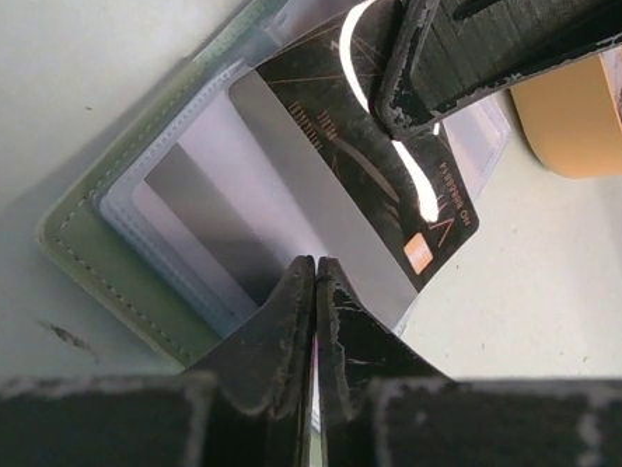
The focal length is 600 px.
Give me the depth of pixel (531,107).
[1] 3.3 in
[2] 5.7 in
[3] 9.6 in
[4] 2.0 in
3
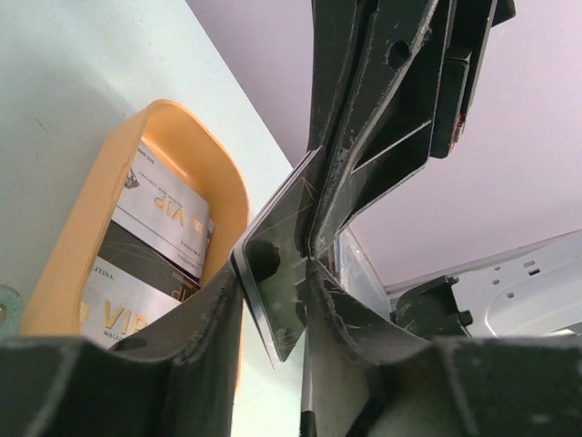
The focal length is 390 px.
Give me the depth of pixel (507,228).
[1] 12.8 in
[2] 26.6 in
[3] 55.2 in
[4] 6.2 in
2
